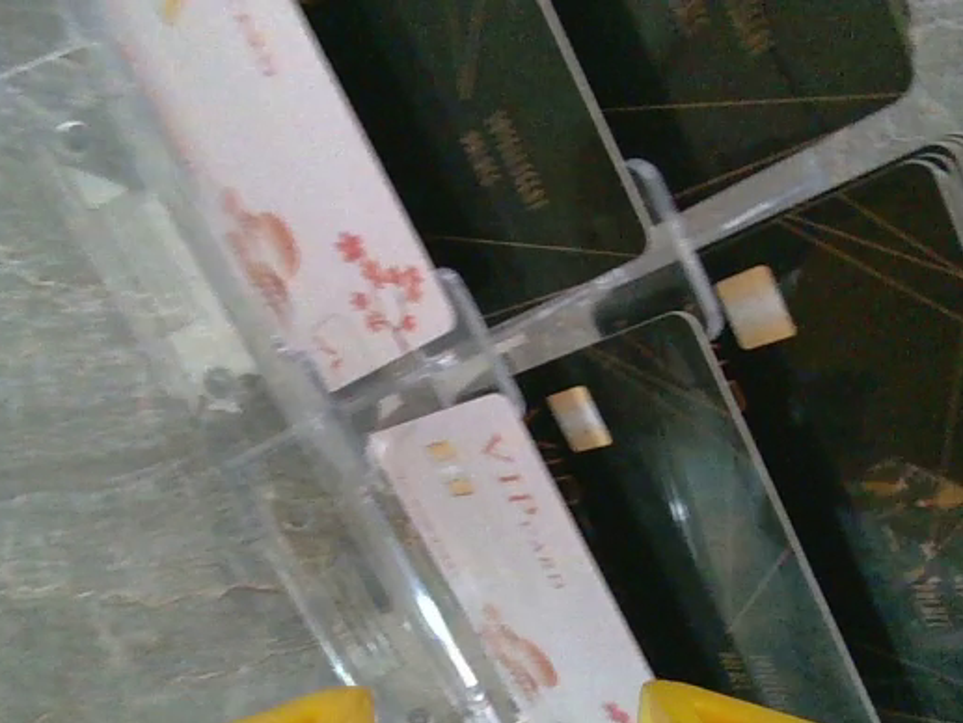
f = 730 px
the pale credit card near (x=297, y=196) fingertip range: 90 millimeters
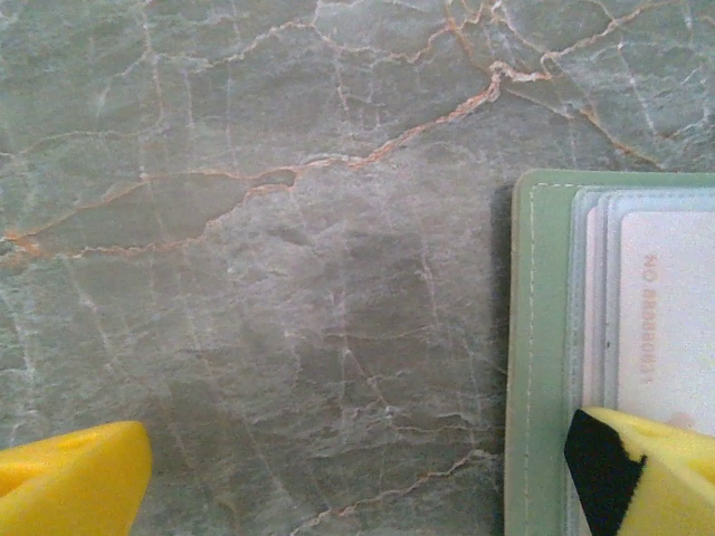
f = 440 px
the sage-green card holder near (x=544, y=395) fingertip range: 45 millimeters
